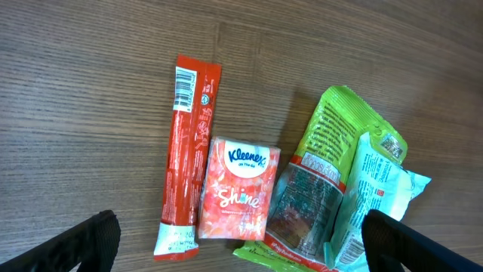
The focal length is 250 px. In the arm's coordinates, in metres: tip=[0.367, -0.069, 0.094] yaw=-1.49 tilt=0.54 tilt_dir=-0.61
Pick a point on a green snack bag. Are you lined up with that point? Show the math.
Green snack bag: at (309, 190)
Where the gripper would land: (195, 175)
Error right in the picture ≈ 0.094 m
Error up in the picture ≈ -0.017 m
Picture right, in the arm's axes = (cos(yaw), sin(yaw)) = (cos(-1.49), sin(-1.49)) = (0.081, -0.997)
Picture up, in the arm's axes = (-sin(yaw), cos(yaw)) = (0.997, 0.081)
Move = error right · picture right + error up · picture up = 0.094 · (0.081, -0.997) + (-0.017) · (0.997, 0.081) = (-0.009, -0.095) m
Goal = tip + move = (0.367, -0.069) + (-0.009, -0.095) = (0.358, -0.164) m
Length of the move = √((-0.009)² + (-0.095)²) = 0.095 m
Lined up (within 0.02 m)? 0.095 ≥ 0.02, so no
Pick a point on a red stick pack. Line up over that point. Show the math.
Red stick pack: at (198, 74)
Where the gripper would land: (195, 175)
Error right in the picture ≈ 0.004 m
Error up in the picture ≈ 0.076 m
Picture right, in the arm's axes = (cos(yaw), sin(yaw)) = (cos(-1.49), sin(-1.49)) = (0.081, -0.997)
Picture up, in the arm's axes = (-sin(yaw), cos(yaw)) = (0.997, 0.081)
Move = error right · picture right + error up · picture up = 0.004 · (0.081, -0.997) + 0.076 · (0.997, 0.081) = (0.076, 0.002) m
Goal = tip + move = (0.367, -0.069) + (0.076, 0.002) = (0.443, -0.067) m
Length of the move = √(0.076² + 0.002²) = 0.076 m
Already lined up (within 0.02 m)? 0.076 ≥ 0.02, so no
